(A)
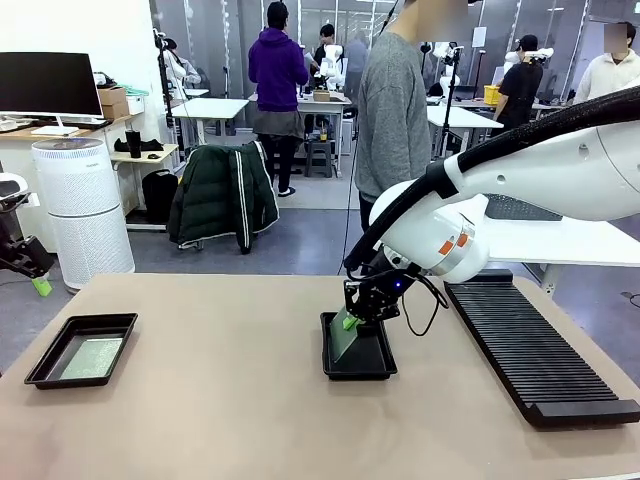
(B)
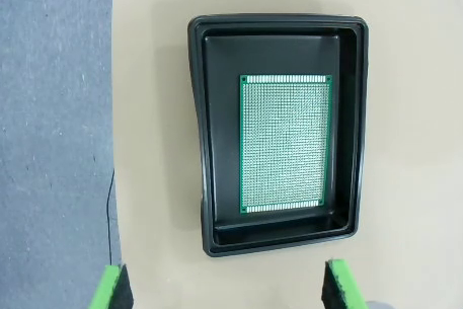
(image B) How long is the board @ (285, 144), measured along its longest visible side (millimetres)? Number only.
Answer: 118
